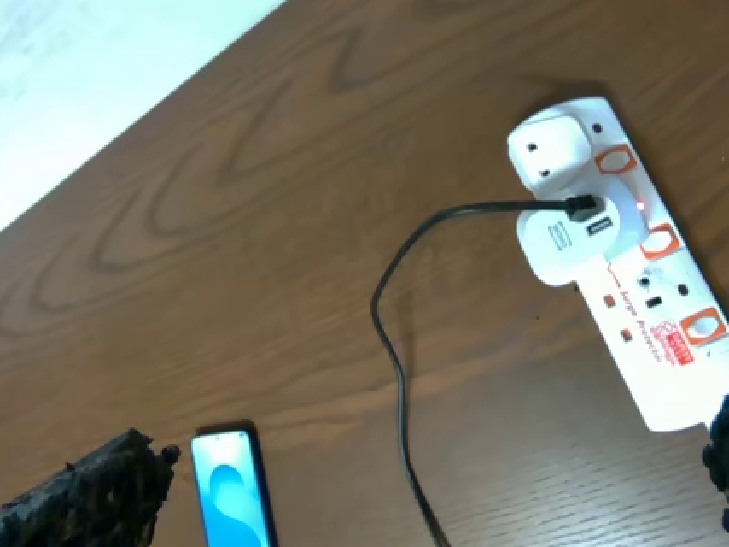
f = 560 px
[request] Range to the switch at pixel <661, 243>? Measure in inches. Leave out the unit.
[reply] 12
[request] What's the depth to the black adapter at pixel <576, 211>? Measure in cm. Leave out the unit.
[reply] 29
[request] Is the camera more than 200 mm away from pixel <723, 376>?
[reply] Yes.
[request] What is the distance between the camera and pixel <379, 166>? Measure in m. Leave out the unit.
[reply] 0.43
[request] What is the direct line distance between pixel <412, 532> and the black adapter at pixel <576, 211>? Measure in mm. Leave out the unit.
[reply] 272
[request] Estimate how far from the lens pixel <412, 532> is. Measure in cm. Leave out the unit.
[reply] 42
